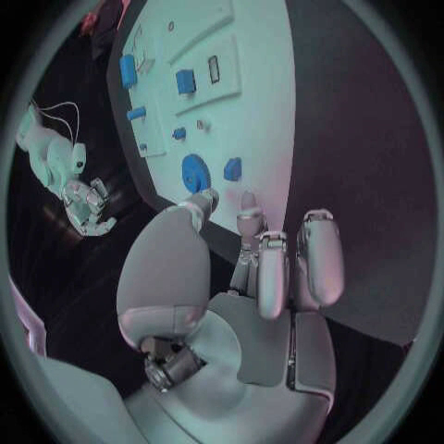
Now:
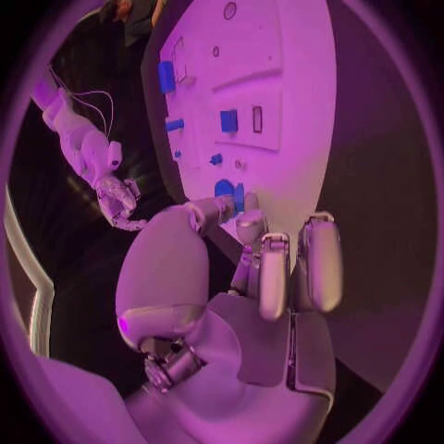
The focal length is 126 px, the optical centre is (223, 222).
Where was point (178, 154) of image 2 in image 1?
[143, 147]
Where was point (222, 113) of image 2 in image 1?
[178, 74]
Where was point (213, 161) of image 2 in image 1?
[176, 135]
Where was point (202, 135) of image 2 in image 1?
[163, 114]
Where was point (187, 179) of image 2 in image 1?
[156, 172]
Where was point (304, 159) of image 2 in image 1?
[268, 92]
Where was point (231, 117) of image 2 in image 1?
[188, 78]
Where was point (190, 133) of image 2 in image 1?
[152, 117]
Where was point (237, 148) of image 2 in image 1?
[198, 111]
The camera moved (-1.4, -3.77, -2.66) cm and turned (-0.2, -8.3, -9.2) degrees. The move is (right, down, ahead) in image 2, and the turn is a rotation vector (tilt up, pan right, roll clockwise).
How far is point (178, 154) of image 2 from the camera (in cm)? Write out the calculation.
Same point in image 1: (143, 147)
Lens distortion: too large to triangulate
Depth by eye: about 30.1 cm
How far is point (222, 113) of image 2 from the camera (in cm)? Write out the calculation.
Same point in image 1: (178, 74)
Lens distortion: too large to triangulate
Depth by eye: about 13.1 cm
